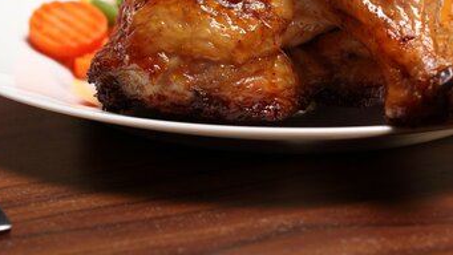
Q: 2cm of clearance, enough for the carrot slice at x=67, y=28? Write 1 for yes and 0 for no.
A: 0
Q: Compute the depth of the carrot slice at x=67, y=28 in camera coordinates. I need it in centimetres. Just the number.
A: 82.0
Q: Camera distance of the roast chicken? I need it in centimetres. Just the number.
A: 73.8
